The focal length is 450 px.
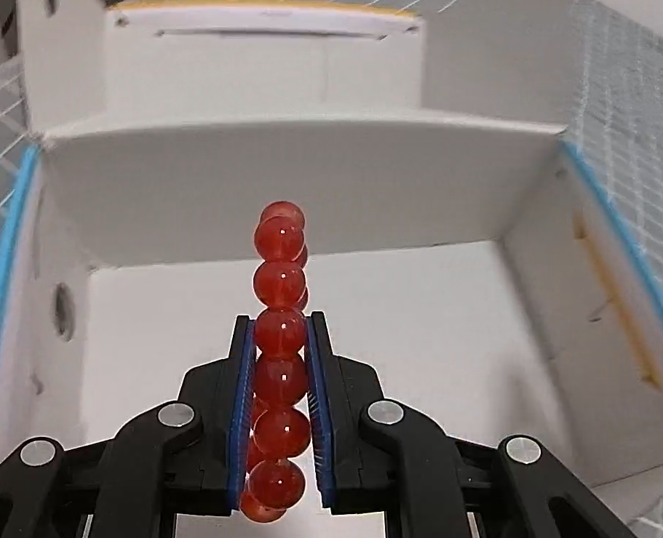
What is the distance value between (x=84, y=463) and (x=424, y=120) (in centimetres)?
23.5

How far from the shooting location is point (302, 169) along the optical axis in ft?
0.822

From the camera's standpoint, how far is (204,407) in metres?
0.081

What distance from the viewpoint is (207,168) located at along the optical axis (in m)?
0.233

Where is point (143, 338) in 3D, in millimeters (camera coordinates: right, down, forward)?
(-118, 46, 263)

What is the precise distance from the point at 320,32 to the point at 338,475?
44.2cm

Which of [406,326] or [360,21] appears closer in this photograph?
[406,326]

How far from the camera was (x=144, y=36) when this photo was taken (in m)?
0.365

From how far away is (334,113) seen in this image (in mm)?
229

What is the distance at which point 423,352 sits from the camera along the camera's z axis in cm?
29.6

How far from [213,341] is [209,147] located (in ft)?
0.400

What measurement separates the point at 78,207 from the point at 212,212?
0.082 metres

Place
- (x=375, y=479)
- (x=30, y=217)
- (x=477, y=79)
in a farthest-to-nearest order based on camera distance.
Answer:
(x=477, y=79)
(x=30, y=217)
(x=375, y=479)

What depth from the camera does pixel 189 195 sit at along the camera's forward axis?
0.247 meters

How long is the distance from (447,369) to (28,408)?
0.248m

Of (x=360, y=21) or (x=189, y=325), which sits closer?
(x=189, y=325)

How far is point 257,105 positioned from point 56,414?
0.341m

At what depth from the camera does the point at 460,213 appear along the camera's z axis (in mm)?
321

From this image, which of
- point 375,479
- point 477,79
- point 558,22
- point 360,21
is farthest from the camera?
point 360,21

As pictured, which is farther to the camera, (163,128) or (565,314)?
(565,314)

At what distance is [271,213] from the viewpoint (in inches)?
4.91

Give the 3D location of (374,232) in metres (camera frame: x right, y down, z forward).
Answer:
(0.031, -0.026, 0.318)

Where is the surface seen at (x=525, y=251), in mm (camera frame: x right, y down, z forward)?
(154, -11, 333)
